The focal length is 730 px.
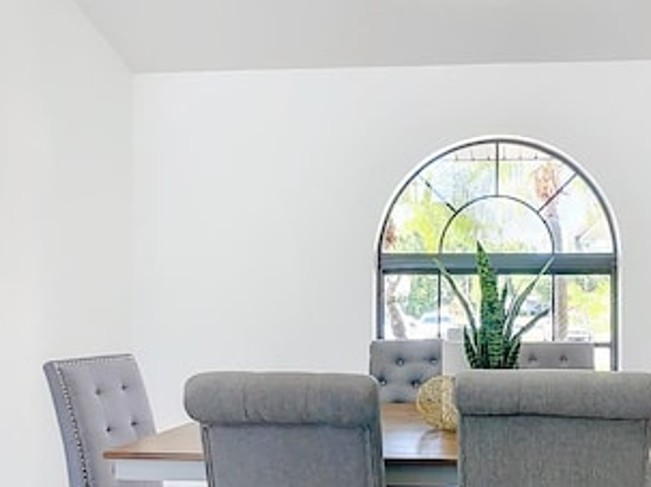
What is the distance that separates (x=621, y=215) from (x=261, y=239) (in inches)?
76.9

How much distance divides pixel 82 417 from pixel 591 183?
276 centimetres

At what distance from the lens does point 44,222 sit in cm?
350

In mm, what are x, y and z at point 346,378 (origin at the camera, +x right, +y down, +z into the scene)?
(46, 280, 1487)

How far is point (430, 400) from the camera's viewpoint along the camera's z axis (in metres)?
2.26

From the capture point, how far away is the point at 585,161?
3.77 metres

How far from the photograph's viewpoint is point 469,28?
3661 millimetres

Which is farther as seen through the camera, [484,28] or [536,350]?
[484,28]

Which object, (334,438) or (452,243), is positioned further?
(452,243)

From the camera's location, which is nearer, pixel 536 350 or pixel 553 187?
pixel 536 350

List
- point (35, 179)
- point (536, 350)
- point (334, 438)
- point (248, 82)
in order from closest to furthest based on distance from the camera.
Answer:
point (334, 438) < point (536, 350) < point (35, 179) < point (248, 82)

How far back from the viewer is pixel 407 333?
4013 millimetres

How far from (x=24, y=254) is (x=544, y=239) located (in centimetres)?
251

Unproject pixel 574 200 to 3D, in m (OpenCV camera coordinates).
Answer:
(1.36, -0.24, 3.86)

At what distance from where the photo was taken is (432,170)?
4052mm

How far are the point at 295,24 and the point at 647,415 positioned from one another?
9.54 feet

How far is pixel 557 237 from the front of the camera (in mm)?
3845

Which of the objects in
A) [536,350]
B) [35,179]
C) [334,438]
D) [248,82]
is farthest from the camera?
[248,82]

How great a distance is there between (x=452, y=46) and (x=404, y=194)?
81 cm

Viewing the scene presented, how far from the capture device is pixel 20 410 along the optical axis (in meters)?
3.25

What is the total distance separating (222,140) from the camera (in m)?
4.20

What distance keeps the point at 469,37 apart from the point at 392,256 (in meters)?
1.21

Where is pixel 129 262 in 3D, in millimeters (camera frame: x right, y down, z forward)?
(-1049, 122, 4220)
